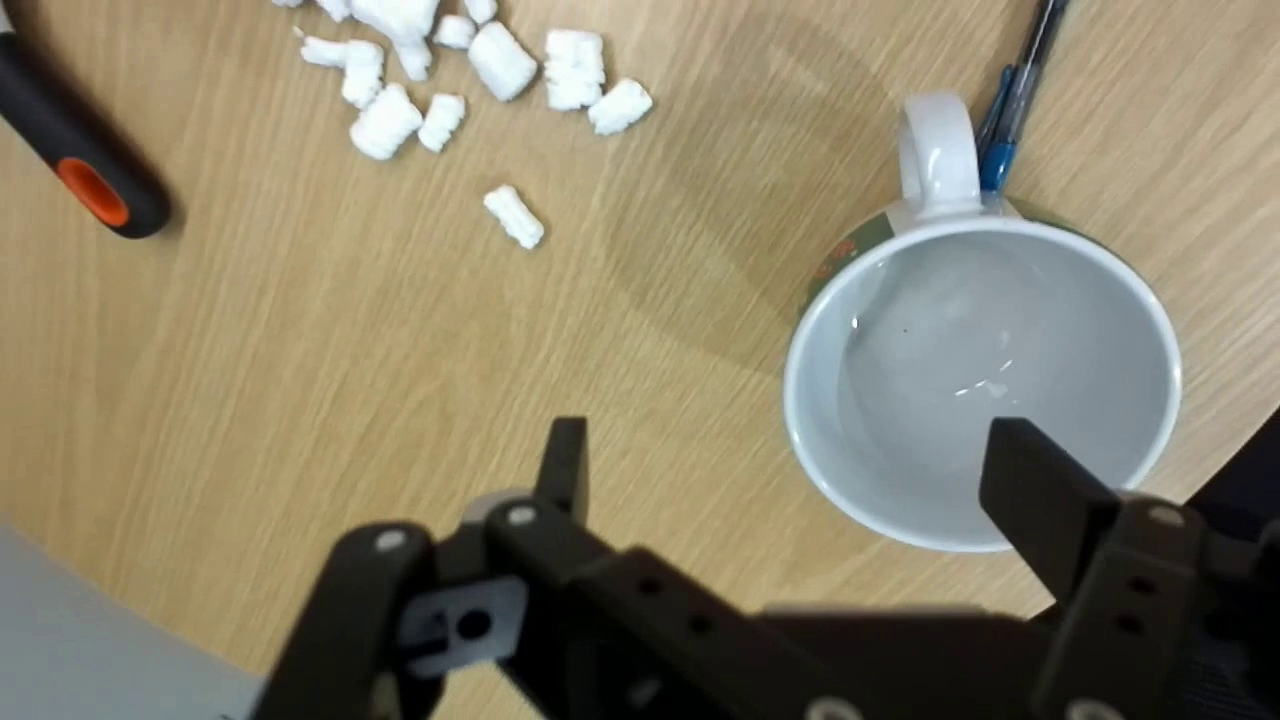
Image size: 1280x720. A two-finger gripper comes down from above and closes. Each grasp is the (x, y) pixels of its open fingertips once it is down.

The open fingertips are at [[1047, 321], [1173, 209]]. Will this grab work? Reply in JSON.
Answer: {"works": true}

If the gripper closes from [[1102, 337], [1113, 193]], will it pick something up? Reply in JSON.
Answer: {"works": false, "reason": "slips"}

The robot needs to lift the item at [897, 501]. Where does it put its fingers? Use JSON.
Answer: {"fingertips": [[820, 238], [866, 278]]}

